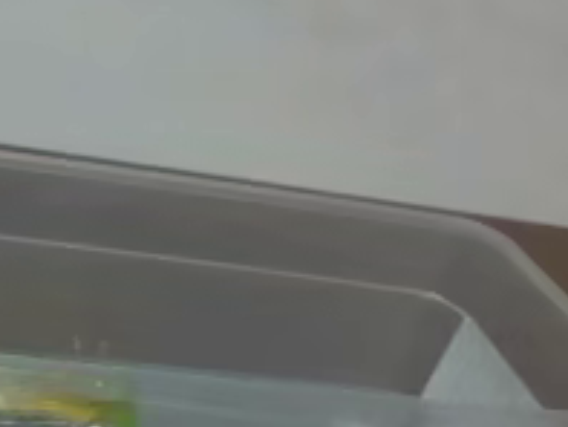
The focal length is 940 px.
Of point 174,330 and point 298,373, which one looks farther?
point 298,373

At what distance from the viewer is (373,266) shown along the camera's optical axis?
1.282 feet

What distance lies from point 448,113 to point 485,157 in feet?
0.147

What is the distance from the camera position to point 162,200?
355 millimetres

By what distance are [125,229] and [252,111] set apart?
0.284 m

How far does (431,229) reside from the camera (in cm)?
38.6

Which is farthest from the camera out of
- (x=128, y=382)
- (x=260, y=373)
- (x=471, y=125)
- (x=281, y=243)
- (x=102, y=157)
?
(x=471, y=125)

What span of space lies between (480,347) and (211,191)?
0.391 feet

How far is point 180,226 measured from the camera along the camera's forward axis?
1.190 feet

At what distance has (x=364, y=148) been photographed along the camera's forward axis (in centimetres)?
66.3

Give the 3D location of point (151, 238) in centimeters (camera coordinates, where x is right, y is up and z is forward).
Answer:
(-5.1, -0.9, 36.1)

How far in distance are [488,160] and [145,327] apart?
0.371 meters

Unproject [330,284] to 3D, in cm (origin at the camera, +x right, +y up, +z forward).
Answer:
(1.7, -2.9, 39.0)

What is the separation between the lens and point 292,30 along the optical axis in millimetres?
612

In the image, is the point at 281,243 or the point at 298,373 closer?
the point at 281,243

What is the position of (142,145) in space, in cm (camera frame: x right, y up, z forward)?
(-9.4, 4.5, 62.2)

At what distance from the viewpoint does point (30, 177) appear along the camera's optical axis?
1.099ft

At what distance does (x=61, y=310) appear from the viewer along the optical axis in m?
0.365

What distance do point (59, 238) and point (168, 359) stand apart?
0.251ft

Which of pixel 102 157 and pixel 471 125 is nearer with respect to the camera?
pixel 102 157

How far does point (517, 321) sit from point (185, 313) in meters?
0.123

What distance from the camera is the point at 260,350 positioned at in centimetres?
40.1

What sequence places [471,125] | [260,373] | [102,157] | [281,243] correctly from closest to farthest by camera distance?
[281,243], [260,373], [102,157], [471,125]
